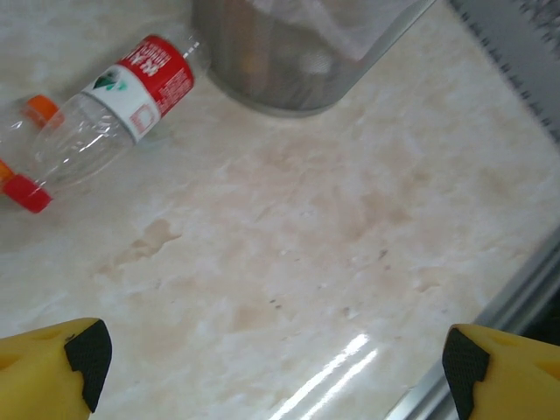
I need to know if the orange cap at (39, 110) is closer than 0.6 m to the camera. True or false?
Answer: True.
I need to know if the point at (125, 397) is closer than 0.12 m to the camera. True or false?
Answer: False.
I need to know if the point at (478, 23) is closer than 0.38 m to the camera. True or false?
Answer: False.
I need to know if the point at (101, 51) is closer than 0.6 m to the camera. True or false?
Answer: True.
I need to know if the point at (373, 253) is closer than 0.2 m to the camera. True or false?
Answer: False.
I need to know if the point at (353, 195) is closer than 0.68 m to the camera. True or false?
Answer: True.
